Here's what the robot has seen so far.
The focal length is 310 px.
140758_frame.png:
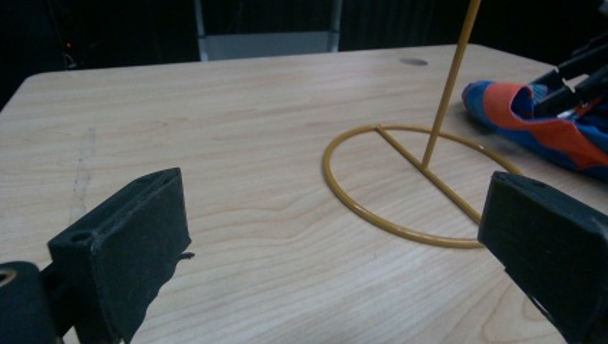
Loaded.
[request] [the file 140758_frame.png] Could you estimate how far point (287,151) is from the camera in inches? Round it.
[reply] 11 inches.
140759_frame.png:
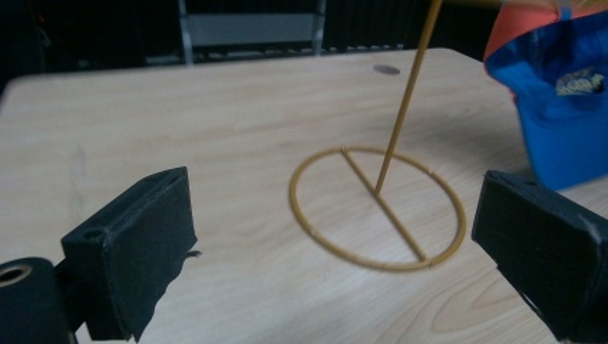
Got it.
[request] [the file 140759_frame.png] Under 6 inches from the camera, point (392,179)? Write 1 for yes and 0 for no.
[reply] 0
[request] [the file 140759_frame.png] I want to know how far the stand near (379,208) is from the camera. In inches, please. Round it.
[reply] I'd estimate 11 inches.
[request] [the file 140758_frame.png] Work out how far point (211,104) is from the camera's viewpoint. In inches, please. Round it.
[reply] Looks like 13 inches.
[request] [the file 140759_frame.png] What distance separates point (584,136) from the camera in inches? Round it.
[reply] Close to 13 inches.
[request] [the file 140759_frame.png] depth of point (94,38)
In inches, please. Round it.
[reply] It's 61 inches away.
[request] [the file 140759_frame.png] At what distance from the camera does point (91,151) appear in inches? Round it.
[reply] About 12 inches.
